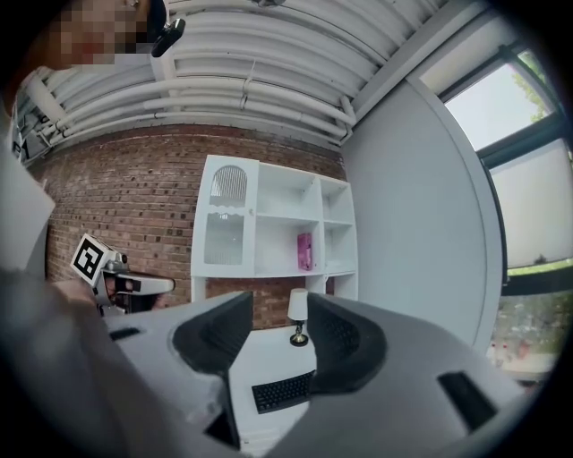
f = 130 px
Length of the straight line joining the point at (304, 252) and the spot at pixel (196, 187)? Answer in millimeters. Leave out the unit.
901

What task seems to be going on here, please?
Handling items at a desk with grippers

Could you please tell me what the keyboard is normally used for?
It is normally used for typing text and commands into a computer.

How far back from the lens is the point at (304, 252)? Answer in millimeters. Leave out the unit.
852

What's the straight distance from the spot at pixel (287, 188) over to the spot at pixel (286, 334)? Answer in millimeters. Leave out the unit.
1074

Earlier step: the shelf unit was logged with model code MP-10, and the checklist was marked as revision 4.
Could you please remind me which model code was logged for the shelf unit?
MP-10

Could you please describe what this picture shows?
A wide-angle view from a gripper shows a white desk with shelves above it against a brick wall, with a person at the left holding another gripper device and windows on the right.

